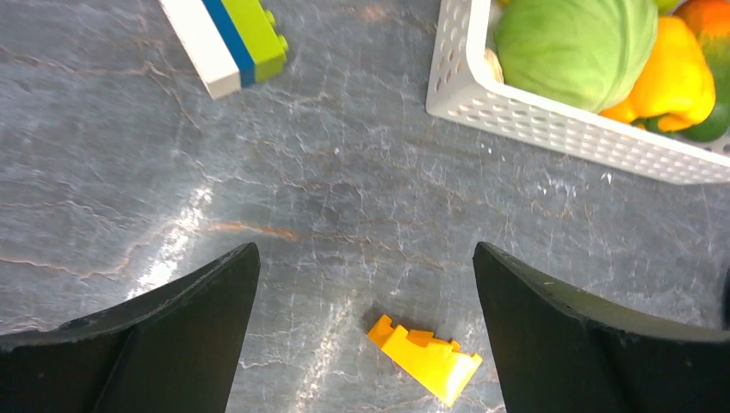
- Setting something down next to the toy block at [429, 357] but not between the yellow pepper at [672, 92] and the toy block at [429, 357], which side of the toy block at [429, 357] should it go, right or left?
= left
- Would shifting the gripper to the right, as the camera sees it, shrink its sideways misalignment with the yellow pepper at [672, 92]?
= yes
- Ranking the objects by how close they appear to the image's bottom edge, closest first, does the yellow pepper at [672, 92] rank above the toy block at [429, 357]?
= no
